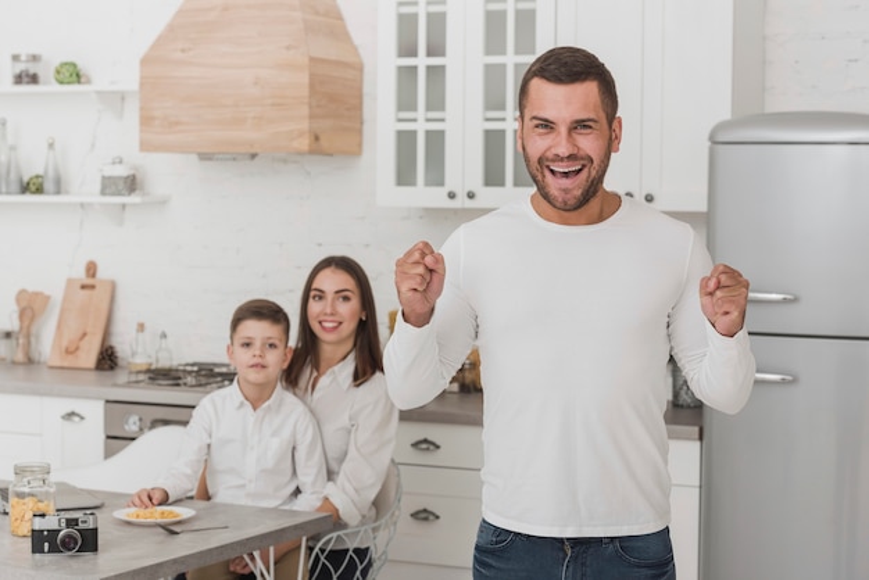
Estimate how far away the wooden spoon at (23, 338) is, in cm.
556.2
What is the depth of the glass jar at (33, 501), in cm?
312.5
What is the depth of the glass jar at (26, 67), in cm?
548.0
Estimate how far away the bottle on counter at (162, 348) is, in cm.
540.6
